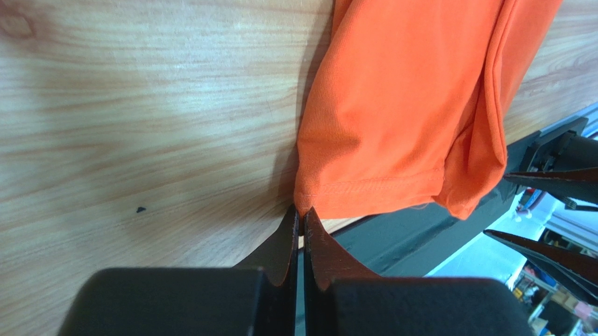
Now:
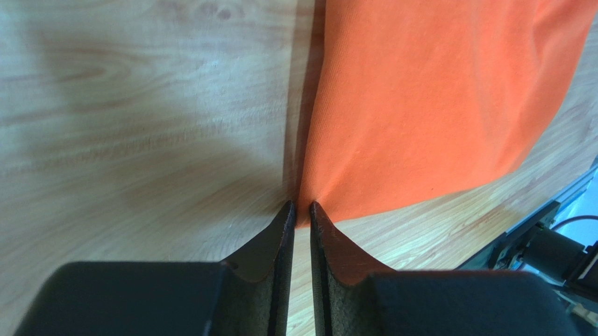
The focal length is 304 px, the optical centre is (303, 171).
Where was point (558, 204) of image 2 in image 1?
[585, 119]
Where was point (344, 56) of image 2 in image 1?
out of view
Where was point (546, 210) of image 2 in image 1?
[575, 123]
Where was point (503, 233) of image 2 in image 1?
[537, 131]
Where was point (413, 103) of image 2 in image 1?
out of view
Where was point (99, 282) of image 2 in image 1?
on the gripper
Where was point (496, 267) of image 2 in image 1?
[527, 173]
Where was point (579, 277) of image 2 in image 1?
out of view
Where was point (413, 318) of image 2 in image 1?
on the gripper
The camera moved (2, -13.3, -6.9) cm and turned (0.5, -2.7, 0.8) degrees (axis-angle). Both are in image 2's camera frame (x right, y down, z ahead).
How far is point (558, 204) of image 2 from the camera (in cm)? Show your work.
Same point in image 1: (585, 119)
Lens distortion: small
Without the rotation = (585, 119) rotated by (-0.5, 2.7, -0.8) degrees = (612, 115)
Shift in y = 115 - 204 = -89 px
Pixels from centre = 115 - 171 = -56 px
Depth = (focal length × move down - pixels from centre × move ahead) / shift = (304 × (-13.3) - (-56) × (-6.9)) / (-89) = (-4043.2 - 386.4) / (-89) = -4429.6 / (-89) = 49.8 cm
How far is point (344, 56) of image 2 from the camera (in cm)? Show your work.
Same point in image 1: out of view, so can't triangulate
Depth by eye ≈ 12.6 cm
